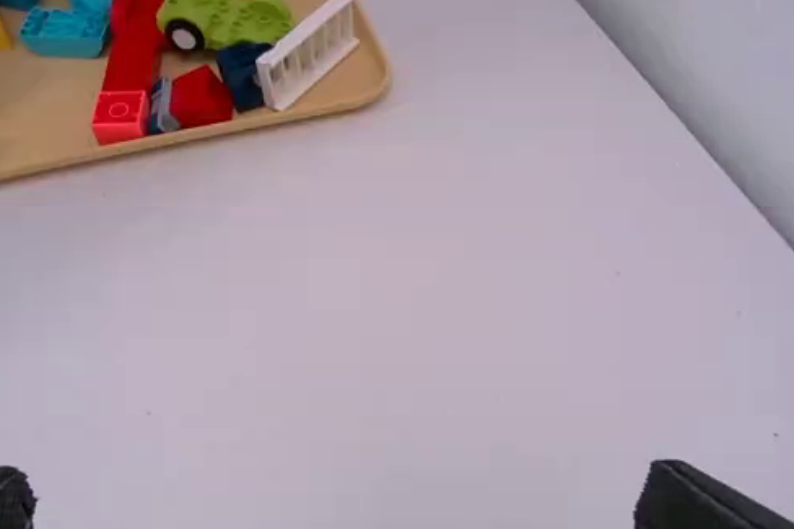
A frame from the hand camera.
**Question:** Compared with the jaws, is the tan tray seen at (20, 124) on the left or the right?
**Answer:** Left

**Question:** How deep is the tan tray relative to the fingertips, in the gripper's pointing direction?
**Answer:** 0.372 meters

